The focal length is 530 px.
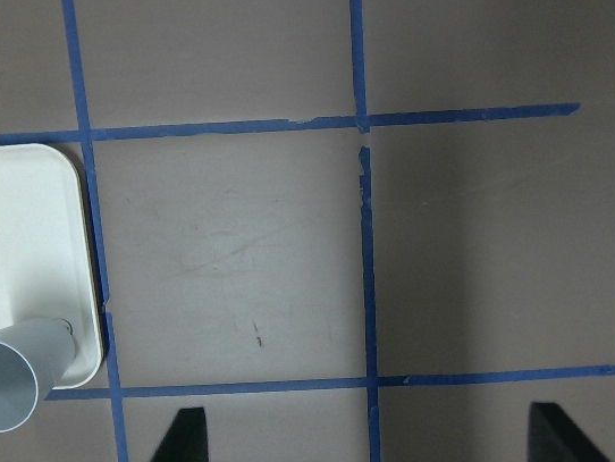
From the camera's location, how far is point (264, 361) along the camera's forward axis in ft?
1.604

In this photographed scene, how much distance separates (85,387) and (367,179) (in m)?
0.324

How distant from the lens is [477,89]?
0.440 metres

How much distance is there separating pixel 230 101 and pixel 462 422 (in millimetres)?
362

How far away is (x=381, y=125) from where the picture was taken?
44.8 cm

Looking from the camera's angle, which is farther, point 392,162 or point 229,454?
point 229,454

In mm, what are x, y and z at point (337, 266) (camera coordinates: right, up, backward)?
(27, -32, -471)

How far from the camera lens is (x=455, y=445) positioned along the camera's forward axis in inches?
19.58

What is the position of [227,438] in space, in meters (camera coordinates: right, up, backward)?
(-0.076, -0.197, -0.504)

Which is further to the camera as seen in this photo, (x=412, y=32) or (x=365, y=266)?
(x=365, y=266)

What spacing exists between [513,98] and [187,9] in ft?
0.927

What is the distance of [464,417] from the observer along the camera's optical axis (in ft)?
1.614

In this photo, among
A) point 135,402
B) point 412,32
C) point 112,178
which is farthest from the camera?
point 135,402

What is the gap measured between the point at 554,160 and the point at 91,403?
0.475 m

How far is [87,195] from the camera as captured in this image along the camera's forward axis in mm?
468

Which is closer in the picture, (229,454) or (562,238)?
(562,238)

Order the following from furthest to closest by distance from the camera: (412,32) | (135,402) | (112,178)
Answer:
(135,402), (112,178), (412,32)

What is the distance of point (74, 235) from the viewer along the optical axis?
47.0cm

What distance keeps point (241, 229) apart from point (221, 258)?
0.031 m

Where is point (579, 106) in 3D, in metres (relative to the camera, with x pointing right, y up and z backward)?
(0.231, 0.106, -0.439)

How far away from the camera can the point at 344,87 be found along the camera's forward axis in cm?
44.4

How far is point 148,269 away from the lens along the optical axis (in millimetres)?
478

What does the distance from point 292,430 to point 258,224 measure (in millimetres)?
200
